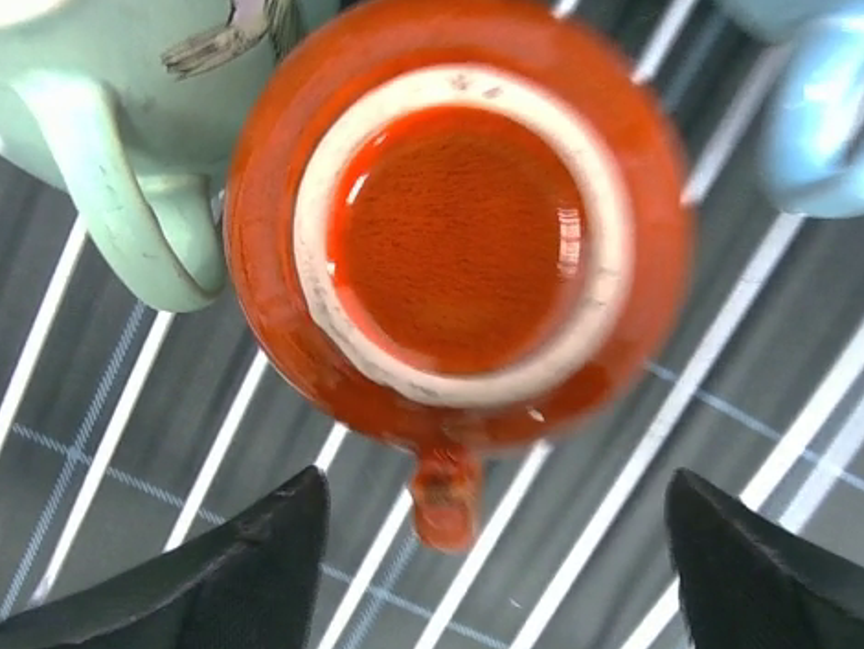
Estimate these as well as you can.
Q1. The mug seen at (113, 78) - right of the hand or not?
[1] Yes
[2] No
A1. [2]

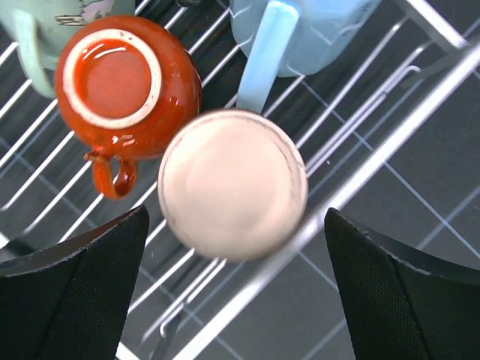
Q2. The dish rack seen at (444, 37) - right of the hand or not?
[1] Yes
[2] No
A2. [1]

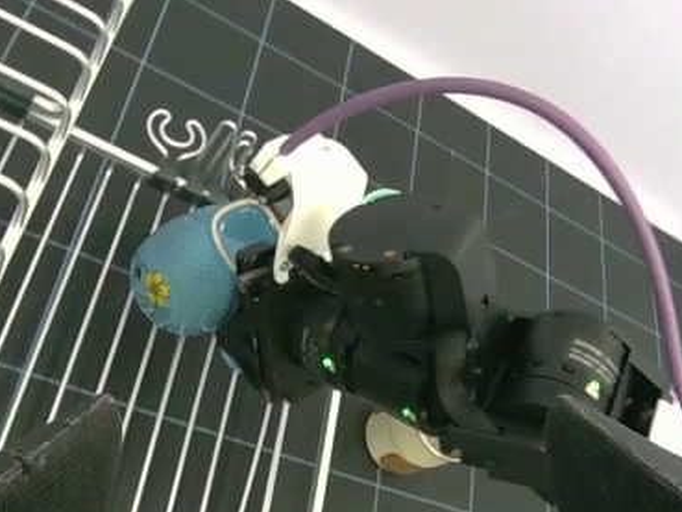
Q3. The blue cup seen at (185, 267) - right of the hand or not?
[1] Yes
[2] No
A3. [2]

